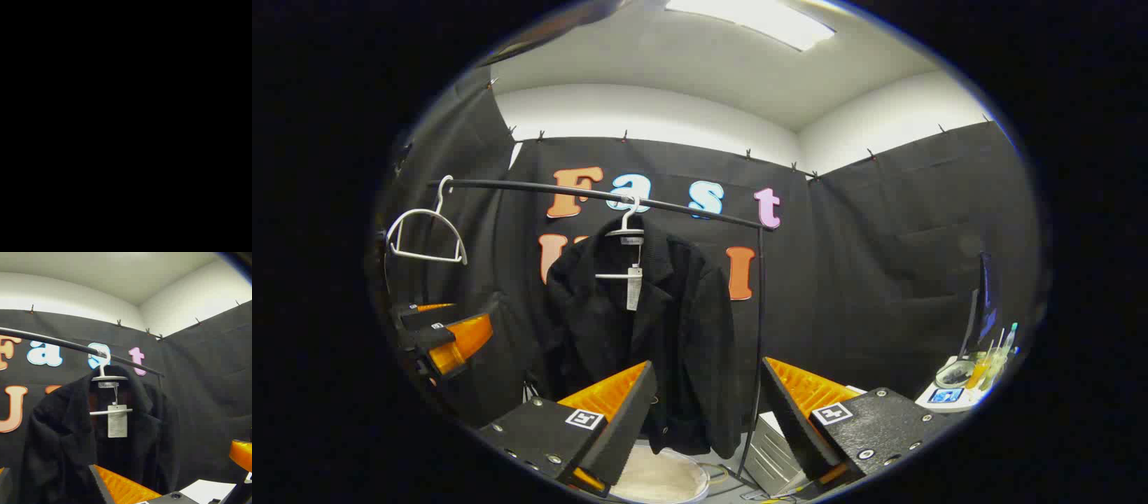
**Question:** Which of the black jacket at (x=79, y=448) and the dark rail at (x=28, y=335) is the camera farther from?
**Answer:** the black jacket

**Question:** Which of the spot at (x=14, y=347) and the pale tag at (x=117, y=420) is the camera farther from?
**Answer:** the spot at (x=14, y=347)

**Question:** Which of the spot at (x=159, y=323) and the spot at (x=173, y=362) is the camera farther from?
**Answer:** the spot at (x=159, y=323)

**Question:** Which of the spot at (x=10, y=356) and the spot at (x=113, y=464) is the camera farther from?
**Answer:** the spot at (x=10, y=356)

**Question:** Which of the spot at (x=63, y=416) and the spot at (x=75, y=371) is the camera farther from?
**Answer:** the spot at (x=75, y=371)

